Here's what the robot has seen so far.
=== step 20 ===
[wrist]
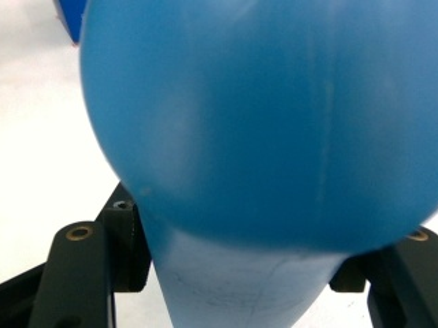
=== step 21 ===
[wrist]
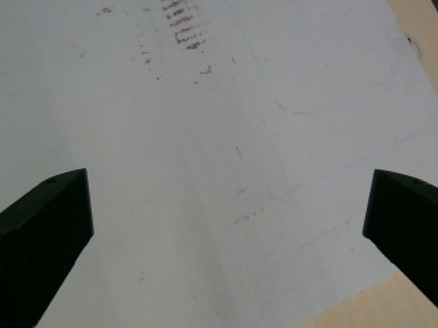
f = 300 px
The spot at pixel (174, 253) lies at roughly 28.7 centimeters from the camera.
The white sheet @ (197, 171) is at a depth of 30.6 centimeters.
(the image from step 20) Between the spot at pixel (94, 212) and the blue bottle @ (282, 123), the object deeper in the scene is the spot at pixel (94, 212).
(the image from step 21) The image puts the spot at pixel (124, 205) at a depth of 28.6 centimeters.
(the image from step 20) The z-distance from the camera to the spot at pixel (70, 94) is 33.3 centimeters.
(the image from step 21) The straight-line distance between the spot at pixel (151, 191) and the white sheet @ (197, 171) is 5.1 centimeters.
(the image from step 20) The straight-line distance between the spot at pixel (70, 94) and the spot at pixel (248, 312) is 33.5 centimeters.
